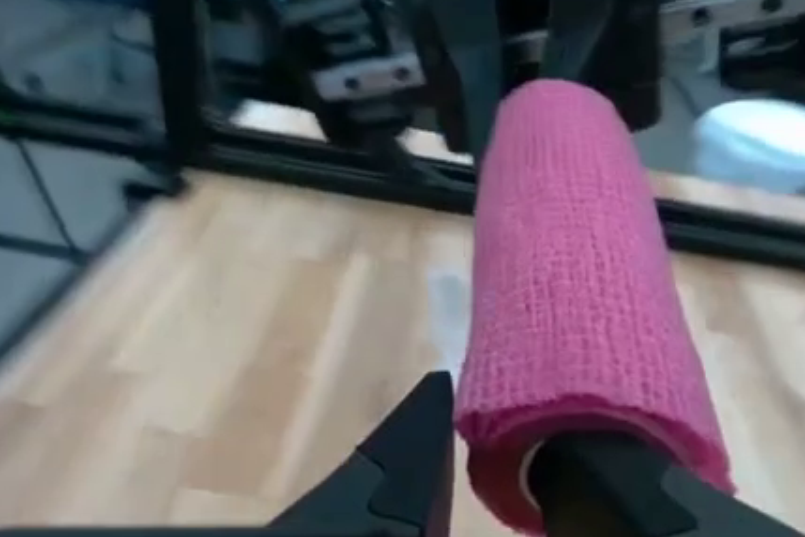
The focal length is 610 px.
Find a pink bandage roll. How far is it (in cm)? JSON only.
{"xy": [582, 363], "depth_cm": 8.5}
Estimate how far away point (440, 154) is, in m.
0.673
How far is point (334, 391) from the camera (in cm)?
40.0
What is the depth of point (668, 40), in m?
0.203
